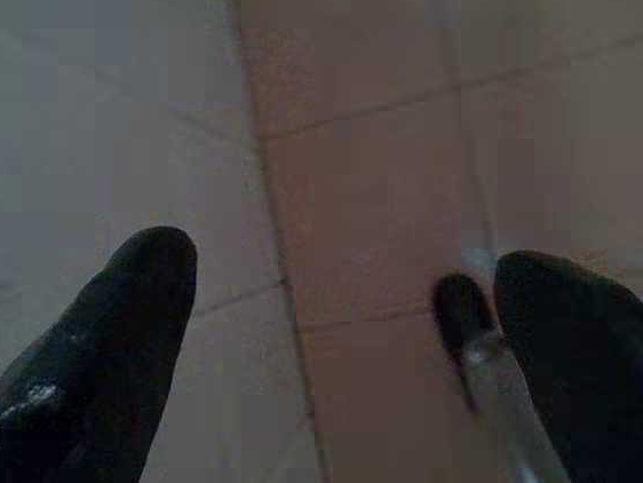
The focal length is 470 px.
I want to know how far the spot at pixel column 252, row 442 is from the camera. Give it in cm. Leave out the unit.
52.6
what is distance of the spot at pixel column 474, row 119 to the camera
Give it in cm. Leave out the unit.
61.9
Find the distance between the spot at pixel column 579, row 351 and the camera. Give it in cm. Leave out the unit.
7.4
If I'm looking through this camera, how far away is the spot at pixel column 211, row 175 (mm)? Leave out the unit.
593
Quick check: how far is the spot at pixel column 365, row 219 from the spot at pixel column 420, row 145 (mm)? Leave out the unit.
126
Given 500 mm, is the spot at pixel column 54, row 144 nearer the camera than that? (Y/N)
Y
